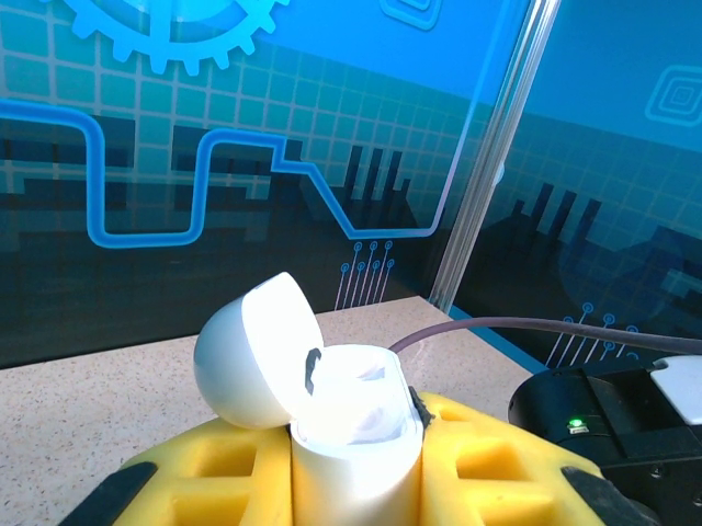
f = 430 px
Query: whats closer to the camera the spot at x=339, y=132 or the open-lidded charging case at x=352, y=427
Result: open-lidded charging case at x=352, y=427
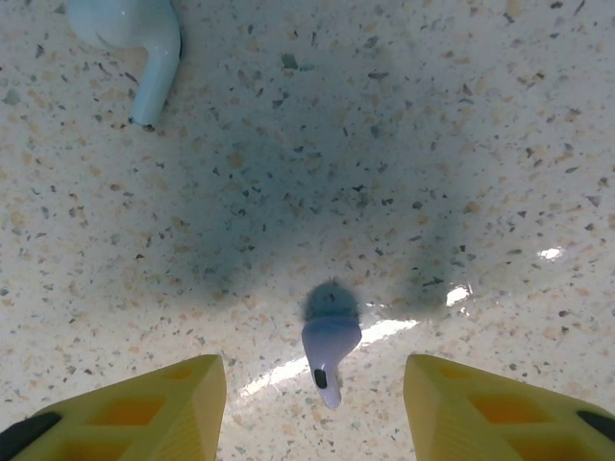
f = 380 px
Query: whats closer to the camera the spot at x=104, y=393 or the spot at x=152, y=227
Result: spot at x=104, y=393
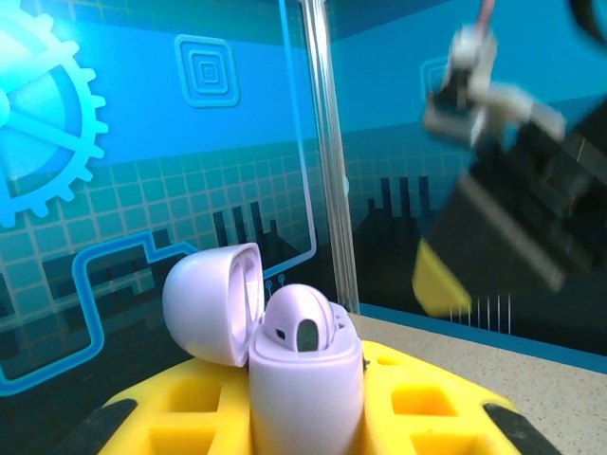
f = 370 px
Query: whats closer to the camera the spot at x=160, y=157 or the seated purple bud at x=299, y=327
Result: seated purple bud at x=299, y=327
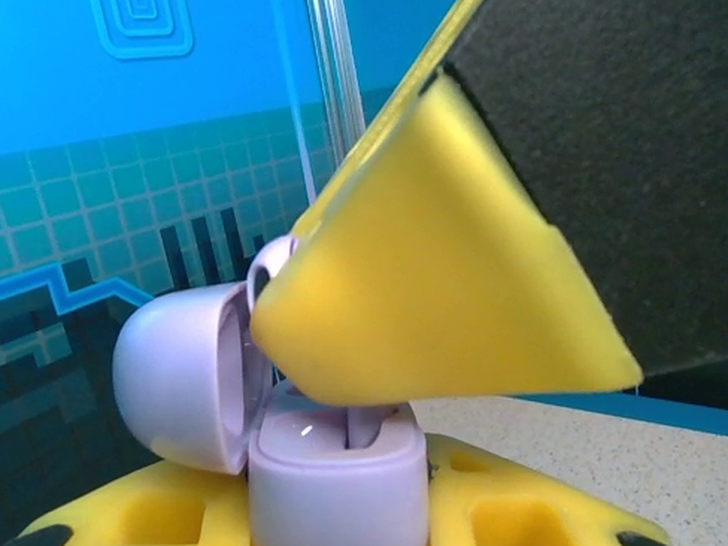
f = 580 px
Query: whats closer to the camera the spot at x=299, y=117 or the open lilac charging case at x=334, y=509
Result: open lilac charging case at x=334, y=509
